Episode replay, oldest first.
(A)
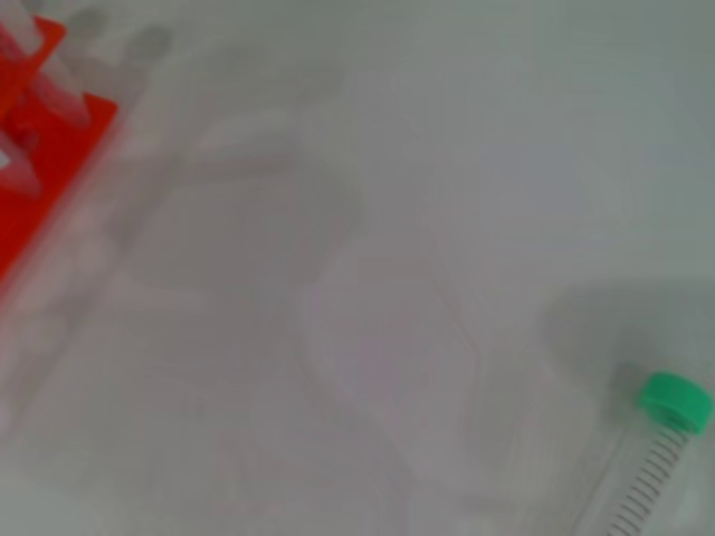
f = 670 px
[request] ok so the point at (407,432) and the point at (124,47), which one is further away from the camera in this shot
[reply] The point at (124,47).
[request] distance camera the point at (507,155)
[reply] Approximately 291 millimetres.
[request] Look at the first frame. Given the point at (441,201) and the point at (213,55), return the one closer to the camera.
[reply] The point at (441,201).
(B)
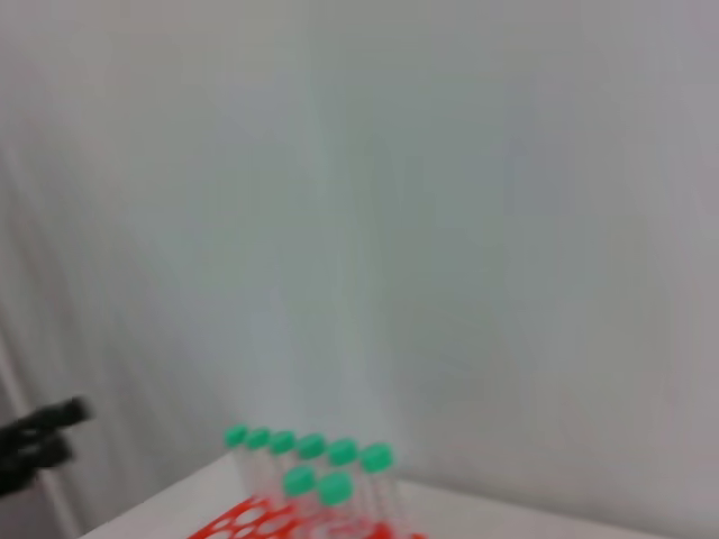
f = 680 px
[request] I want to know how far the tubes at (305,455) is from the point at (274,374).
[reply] Approximately 331 millimetres.
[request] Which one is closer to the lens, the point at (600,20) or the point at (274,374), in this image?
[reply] The point at (600,20).
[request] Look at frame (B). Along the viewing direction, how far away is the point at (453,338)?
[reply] Approximately 585 millimetres.
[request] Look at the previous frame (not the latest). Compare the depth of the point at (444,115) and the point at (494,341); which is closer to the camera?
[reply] The point at (494,341).
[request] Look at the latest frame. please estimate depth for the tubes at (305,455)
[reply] Approximately 476 millimetres.
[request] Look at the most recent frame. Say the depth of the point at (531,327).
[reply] Approximately 526 millimetres.
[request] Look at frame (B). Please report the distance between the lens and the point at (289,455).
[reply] Approximately 504 millimetres.
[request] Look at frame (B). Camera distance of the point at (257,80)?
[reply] Approximately 661 millimetres.
